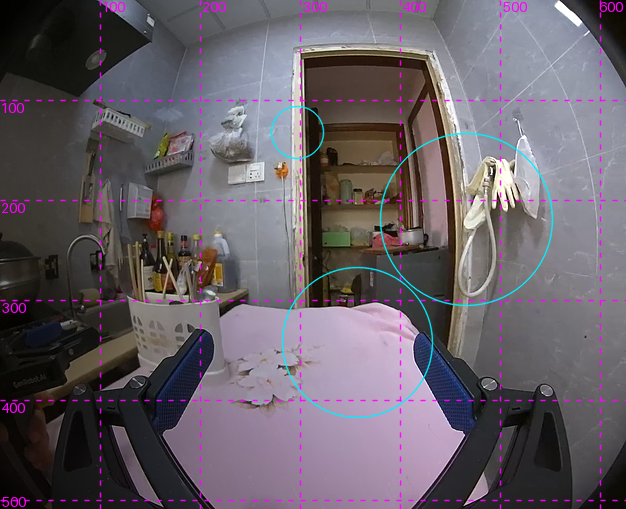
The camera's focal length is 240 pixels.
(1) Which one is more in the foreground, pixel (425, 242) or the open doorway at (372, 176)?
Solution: Pixel (425, 242).
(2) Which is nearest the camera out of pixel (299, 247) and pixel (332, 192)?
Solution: Pixel (299, 247).
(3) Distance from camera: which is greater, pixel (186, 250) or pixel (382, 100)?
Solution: Pixel (382, 100).
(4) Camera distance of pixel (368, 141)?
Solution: 7.2 ft.
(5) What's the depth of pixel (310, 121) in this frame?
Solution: 5.9 ft.
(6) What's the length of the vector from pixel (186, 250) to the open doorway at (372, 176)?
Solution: 6.1 ft.
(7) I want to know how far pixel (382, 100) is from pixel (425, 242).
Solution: 4.7 ft.
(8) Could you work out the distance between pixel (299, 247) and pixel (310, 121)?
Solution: 4.5 ft.
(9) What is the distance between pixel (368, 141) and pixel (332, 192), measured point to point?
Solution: 2.2 ft.
